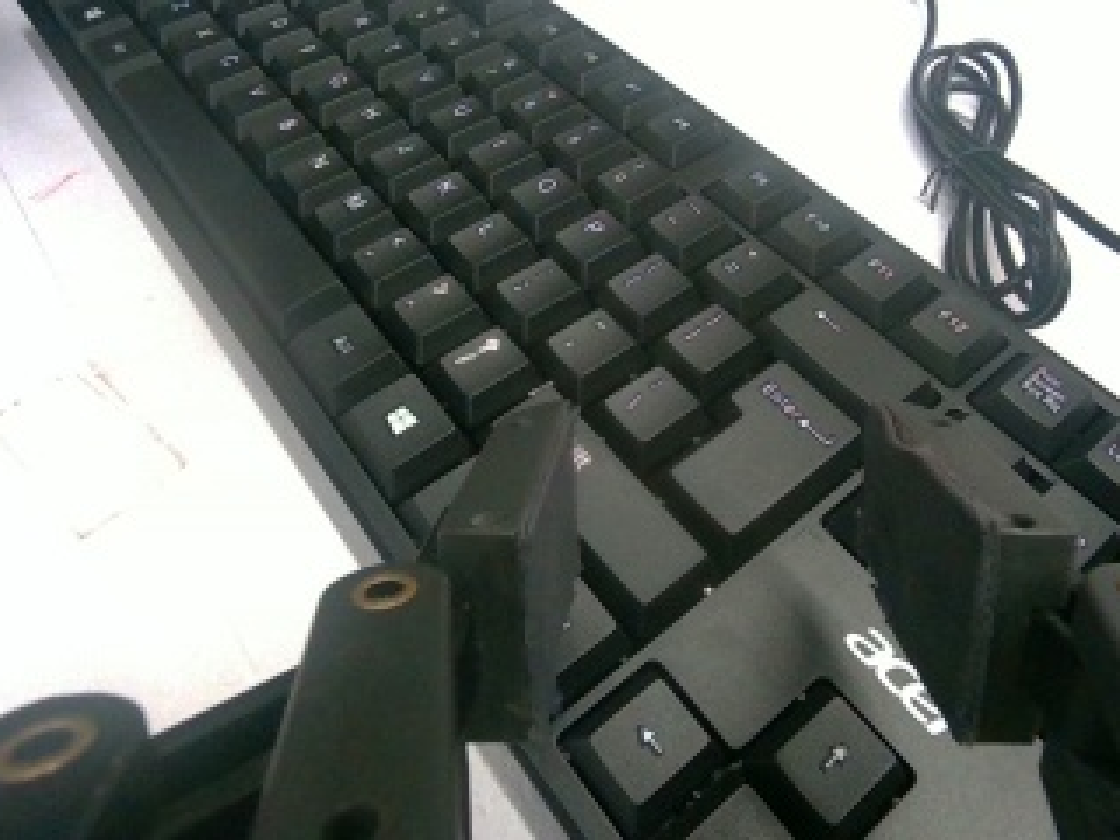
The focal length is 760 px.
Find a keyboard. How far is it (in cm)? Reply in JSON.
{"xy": [481, 229], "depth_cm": 16.9}
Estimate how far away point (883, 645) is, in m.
0.122
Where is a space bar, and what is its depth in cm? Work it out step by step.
Location: (285, 278)
Endpoints: (197, 216), (254, 175)
Span in the image = √((254 - 197)² + (216 - 175)²) = 70 px
Physical span ≈ 1.6 cm
Distance from the camera = focal length · physical span / span in the image = 760 · 1.6 / 70 = 17.4 cm
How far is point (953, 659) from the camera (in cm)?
7.7
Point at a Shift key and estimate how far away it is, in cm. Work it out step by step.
Location: (775, 463)
Endpoints: (726, 428), (803, 505)
Span in the image = √((803 - 726)² + (505 - 428)²) = 109 px
Physical span ≈ 1.9 cm
Distance from the camera = focal length · physical span / span in the image = 760 · 1.9 / 109 = 13.2 cm
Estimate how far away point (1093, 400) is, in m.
0.145
